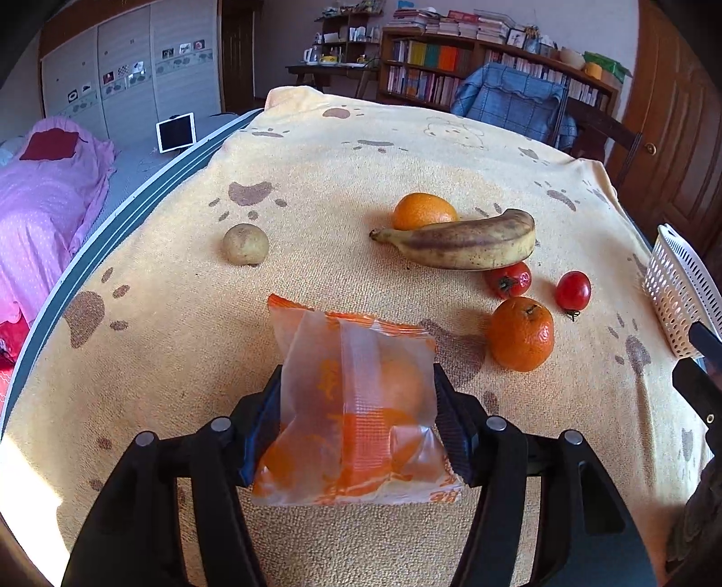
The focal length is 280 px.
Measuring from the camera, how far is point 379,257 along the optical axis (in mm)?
177

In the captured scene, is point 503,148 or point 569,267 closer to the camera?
point 569,267

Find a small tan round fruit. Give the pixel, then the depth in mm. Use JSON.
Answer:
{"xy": [244, 244], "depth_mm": 148}

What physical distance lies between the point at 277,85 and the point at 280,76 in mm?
194

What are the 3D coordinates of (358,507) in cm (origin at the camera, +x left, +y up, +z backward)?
(0.0, -8.3, -8.7)

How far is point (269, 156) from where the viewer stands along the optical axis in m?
0.25

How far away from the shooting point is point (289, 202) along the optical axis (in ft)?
0.68

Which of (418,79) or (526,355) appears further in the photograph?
(418,79)

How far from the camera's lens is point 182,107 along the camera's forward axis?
2.21 m

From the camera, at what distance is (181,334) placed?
0.421ft

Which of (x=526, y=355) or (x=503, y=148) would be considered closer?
(x=526, y=355)

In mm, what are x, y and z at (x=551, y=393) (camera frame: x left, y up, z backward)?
(-110, -54, -124)

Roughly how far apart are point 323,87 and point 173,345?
331.2cm

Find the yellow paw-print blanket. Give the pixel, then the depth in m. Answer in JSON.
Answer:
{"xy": [342, 158], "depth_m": 0.247}

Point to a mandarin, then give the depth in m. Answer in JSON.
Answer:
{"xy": [520, 334], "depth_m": 0.114}

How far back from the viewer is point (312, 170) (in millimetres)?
235

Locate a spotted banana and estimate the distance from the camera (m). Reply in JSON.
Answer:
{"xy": [460, 241], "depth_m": 0.128}

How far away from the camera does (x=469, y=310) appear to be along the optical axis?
15.6cm

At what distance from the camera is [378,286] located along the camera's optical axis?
0.16 meters

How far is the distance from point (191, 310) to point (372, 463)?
12.9 cm

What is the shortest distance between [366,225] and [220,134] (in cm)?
34.8
